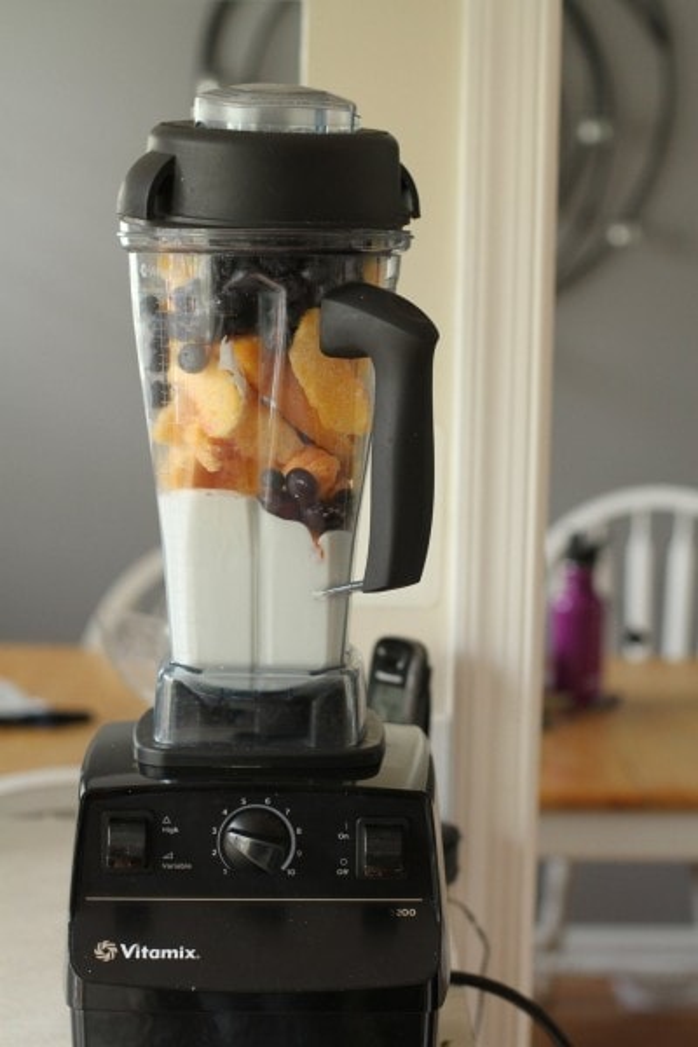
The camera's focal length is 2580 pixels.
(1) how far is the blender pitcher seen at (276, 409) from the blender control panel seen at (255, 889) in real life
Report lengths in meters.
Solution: 0.26 m
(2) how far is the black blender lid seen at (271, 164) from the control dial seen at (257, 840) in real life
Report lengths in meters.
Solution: 0.35 m
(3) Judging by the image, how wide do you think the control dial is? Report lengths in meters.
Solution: 0.04 m
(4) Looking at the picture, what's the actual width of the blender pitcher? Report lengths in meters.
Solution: 0.15 m
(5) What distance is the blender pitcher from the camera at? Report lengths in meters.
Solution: 1.42 m
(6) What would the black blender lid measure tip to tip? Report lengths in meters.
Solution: 0.14 m
